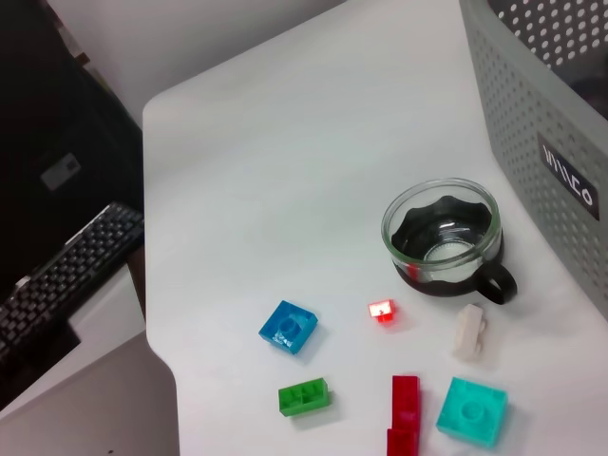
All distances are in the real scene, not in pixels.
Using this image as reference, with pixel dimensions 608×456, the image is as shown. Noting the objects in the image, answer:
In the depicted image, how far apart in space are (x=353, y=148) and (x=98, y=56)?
0.42 metres

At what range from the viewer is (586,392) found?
0.32 meters

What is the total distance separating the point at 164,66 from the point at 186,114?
13.2 centimetres

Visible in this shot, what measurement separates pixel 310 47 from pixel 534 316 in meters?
0.44

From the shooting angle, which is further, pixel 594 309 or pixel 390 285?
pixel 390 285

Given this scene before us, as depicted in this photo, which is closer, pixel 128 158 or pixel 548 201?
pixel 548 201

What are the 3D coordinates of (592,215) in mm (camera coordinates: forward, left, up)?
(279, -136, 8)

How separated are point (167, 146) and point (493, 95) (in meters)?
0.41

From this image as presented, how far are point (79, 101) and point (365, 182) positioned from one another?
1.447 feet

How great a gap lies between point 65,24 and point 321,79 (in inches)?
13.62

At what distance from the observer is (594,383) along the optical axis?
320mm

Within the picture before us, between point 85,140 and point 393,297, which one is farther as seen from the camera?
point 85,140

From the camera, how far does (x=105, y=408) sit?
31.48 inches

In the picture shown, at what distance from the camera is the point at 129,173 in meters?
0.84

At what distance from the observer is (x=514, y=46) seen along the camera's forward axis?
28.6cm

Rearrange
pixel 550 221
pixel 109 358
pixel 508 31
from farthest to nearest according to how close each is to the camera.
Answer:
pixel 109 358, pixel 550 221, pixel 508 31

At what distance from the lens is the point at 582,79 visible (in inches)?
18.02

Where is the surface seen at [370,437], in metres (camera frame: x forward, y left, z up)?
(0.347, -0.037, -0.123)

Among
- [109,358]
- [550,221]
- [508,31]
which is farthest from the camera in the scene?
[109,358]

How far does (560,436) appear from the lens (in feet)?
1.01

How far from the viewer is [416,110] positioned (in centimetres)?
52.9

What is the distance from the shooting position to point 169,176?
2.031 feet

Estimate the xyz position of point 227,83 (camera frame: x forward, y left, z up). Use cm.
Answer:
(70.0, 10.0, 18.1)
